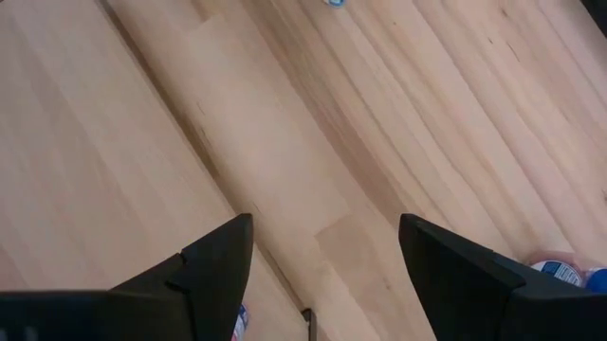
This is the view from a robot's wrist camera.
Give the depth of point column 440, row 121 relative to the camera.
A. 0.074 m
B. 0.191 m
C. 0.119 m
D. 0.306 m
D

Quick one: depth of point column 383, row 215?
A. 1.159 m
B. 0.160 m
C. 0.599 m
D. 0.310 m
D

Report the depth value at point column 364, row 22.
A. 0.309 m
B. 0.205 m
A

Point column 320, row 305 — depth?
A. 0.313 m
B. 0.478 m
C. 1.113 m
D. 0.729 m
A

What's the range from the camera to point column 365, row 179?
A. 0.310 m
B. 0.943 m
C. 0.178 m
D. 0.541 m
A

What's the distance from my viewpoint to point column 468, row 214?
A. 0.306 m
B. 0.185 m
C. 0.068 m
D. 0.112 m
A

